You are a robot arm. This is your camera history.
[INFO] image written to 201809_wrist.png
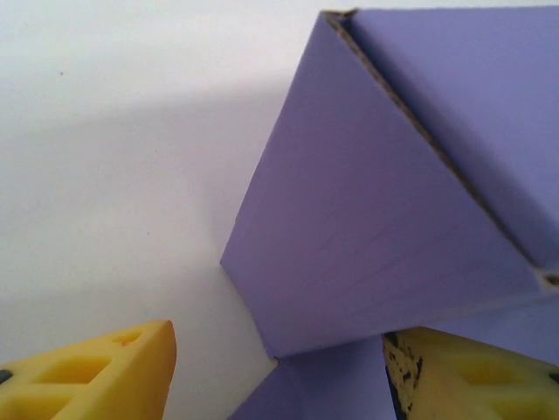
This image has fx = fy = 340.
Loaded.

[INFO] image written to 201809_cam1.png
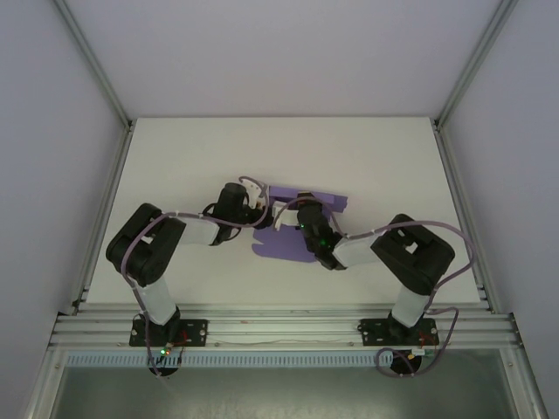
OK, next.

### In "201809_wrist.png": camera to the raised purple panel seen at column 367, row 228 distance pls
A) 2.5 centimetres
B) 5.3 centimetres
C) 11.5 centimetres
B)

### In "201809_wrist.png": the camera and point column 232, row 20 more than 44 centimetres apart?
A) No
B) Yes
A)

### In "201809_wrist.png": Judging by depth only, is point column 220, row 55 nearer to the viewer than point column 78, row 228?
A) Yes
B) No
B)

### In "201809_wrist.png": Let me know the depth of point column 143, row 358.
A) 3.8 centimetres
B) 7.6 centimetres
B)

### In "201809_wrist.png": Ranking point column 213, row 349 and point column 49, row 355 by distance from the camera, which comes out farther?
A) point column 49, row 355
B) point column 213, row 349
B)

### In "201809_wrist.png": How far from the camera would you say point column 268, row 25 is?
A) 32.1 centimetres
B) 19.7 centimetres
B)

